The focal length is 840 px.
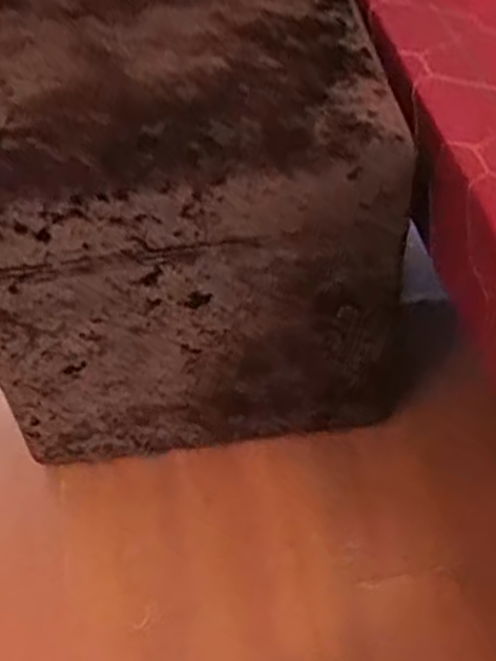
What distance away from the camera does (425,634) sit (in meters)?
0.780

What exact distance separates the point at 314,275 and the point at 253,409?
0.191 m

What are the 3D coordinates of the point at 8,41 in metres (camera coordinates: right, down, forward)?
(-0.220, -0.264, 0.849)

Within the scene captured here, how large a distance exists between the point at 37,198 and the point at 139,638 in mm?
429

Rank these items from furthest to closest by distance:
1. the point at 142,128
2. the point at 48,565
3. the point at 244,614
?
the point at 48,565
the point at 244,614
the point at 142,128

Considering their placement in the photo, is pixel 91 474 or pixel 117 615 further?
pixel 91 474

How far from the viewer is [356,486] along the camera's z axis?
0.949m

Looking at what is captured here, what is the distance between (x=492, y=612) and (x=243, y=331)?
0.375 metres

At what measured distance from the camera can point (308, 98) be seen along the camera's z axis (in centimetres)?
74.2

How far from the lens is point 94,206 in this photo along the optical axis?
70.6cm

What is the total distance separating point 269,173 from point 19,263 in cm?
22.4

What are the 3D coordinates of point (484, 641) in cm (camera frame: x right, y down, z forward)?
(23.1, 30.3, 77.5)

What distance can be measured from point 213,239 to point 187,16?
224mm

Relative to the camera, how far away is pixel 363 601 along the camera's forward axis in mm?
799

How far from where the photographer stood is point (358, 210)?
750 mm

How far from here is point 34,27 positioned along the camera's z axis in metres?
0.854

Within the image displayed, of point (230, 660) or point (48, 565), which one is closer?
point (230, 660)

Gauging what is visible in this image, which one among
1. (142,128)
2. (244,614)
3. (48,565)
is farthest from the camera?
(48,565)

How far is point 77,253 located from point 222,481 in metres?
0.291

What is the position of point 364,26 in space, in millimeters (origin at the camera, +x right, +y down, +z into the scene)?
(114, -291, 853)

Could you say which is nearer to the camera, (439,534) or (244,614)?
(244,614)

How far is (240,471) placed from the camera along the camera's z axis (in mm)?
896

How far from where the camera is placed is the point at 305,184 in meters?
0.735
